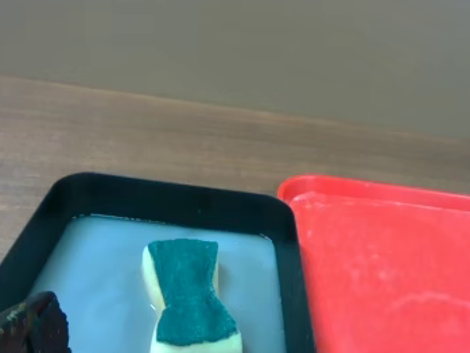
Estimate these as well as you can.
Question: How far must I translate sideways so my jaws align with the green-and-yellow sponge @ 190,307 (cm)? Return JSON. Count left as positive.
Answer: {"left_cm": 5.6}

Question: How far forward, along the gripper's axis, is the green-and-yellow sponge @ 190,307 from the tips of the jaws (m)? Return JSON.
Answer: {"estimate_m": 0.127}

